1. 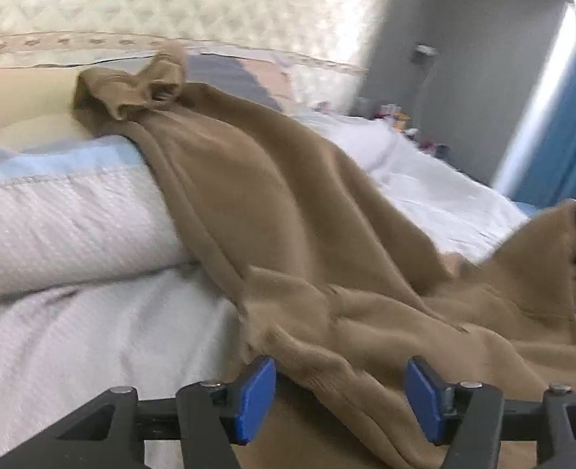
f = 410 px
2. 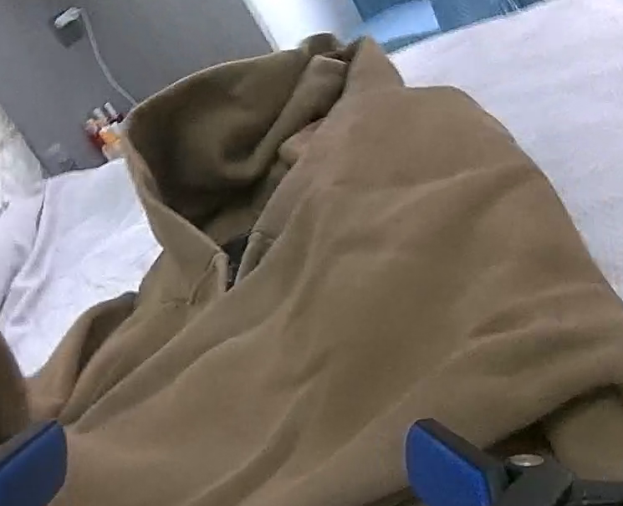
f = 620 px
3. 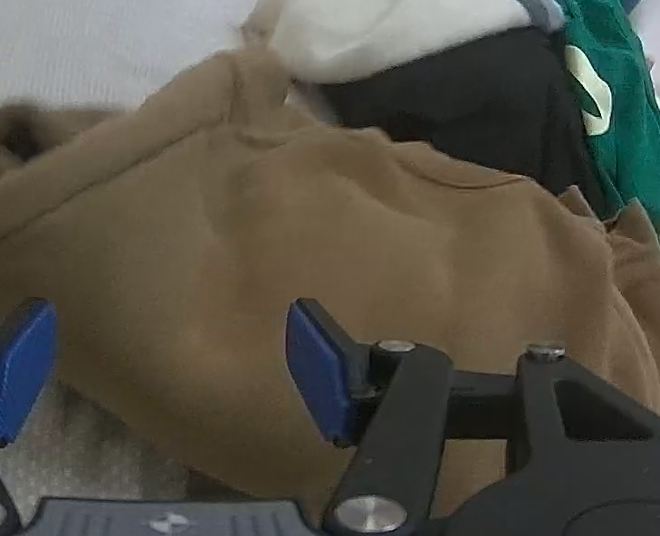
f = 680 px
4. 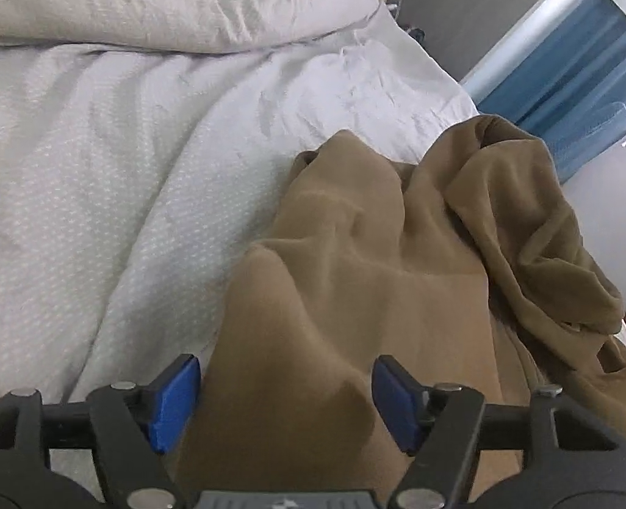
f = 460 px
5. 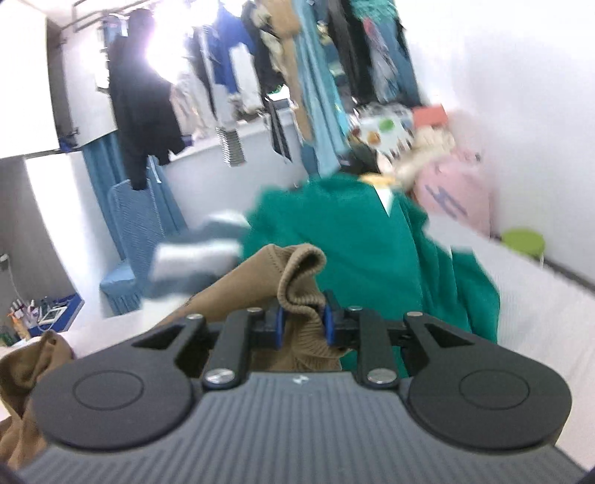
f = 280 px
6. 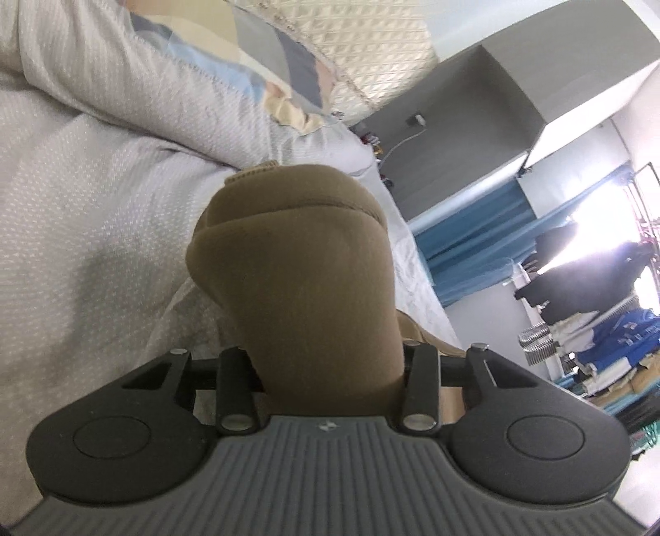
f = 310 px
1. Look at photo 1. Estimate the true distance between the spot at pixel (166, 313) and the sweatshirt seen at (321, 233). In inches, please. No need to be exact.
Roughly 6 inches.
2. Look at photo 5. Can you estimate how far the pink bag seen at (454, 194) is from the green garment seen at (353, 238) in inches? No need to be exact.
Looks like 44 inches.
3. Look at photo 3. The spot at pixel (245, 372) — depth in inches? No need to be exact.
Maybe 9 inches.
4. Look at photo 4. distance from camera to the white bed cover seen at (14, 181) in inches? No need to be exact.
Its depth is about 9 inches.
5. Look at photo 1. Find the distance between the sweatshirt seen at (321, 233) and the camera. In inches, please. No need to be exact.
The camera is 13 inches from the sweatshirt seen at (321, 233).
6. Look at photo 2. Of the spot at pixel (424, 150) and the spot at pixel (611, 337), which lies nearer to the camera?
The spot at pixel (611, 337) is nearer the lens.
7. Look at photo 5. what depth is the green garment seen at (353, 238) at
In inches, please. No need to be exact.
Depth: 13 inches.
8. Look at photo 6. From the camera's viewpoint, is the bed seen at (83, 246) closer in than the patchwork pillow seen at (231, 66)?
Yes.
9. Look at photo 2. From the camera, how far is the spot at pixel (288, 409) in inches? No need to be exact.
Roughly 12 inches.
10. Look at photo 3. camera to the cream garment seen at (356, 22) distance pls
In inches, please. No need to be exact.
23 inches, roughly.
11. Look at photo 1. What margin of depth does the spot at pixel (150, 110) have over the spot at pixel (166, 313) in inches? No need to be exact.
Just about 3 inches.
